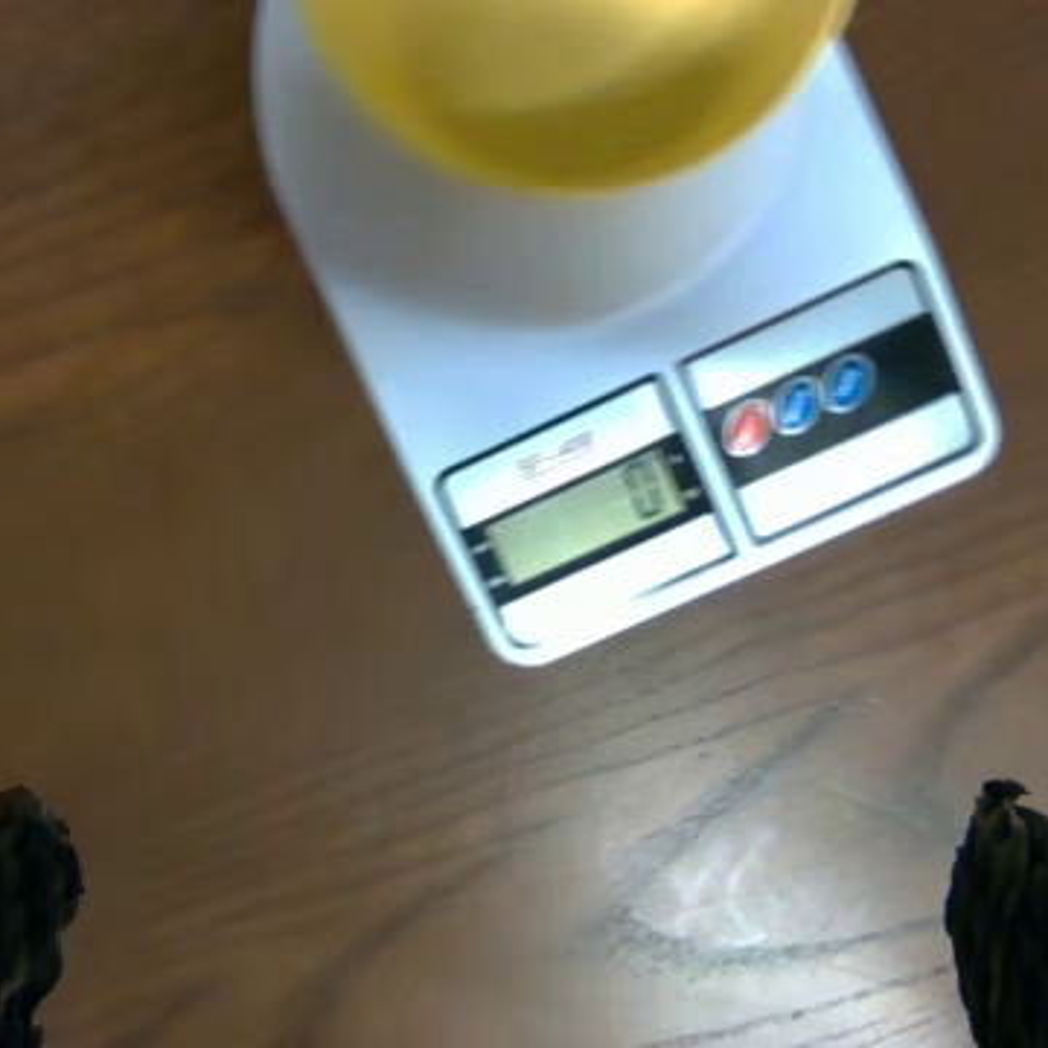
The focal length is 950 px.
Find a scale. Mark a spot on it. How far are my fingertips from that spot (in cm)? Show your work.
Where the fingertips would meet: at (510, 860), depth ≈ 9.5 cm
Scale: at (671, 368), depth ≈ 25.4 cm
Ahead = object depth - fingertip depth = 25.4 - 9.5 = 15.9 cm
Right of the fingertips ≈ 4.1 cm
Down from the fingertips ≈ -7.6 cm
Straight-line distance = sqrt(ahead^2 + right^2 + down^2) = sqrt(15.9^2 + 4.1^2 + (-7.6)^2) = 18.1 cm
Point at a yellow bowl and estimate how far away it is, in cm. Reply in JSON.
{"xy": [560, 97], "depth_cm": 22.9}
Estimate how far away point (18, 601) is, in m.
0.29
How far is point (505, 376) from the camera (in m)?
0.26
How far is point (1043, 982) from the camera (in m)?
0.08
